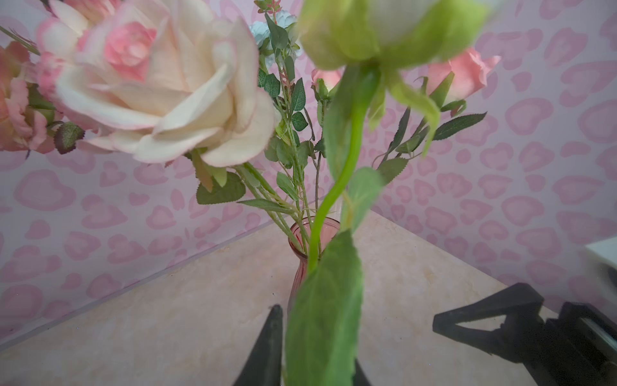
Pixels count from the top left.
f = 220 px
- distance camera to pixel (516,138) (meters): 0.485
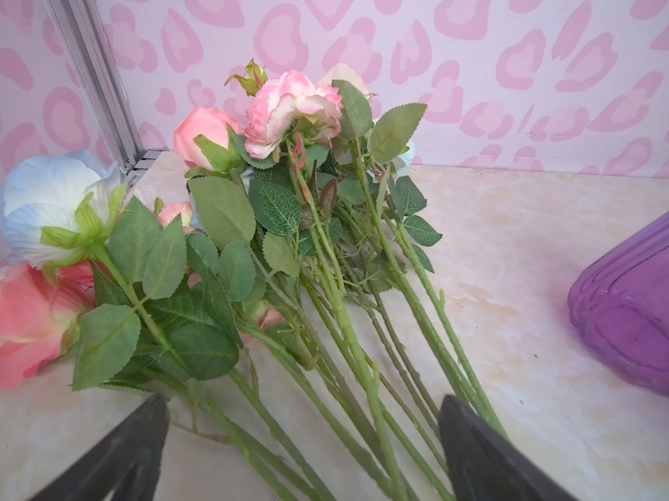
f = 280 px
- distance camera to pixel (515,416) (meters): 0.203
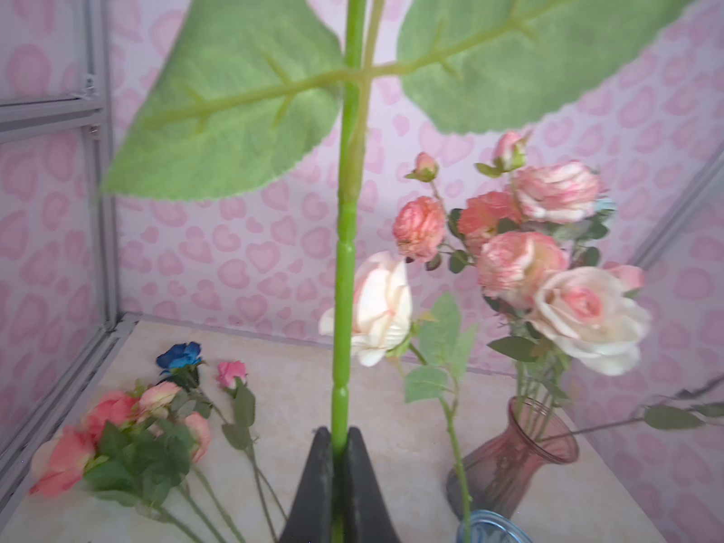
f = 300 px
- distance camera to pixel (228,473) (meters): 0.456
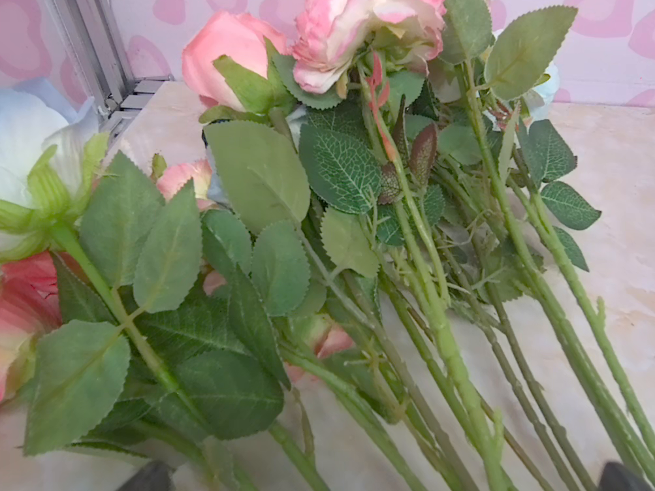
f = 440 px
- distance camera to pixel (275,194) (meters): 0.198
